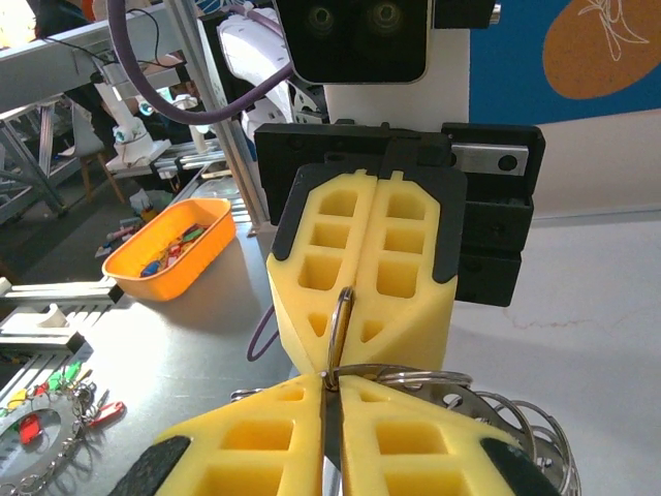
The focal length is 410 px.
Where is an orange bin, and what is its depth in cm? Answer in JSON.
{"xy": [217, 237], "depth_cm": 75.7}
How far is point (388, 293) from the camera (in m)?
0.11
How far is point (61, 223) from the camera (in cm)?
322.5
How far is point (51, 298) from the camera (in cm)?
77.1
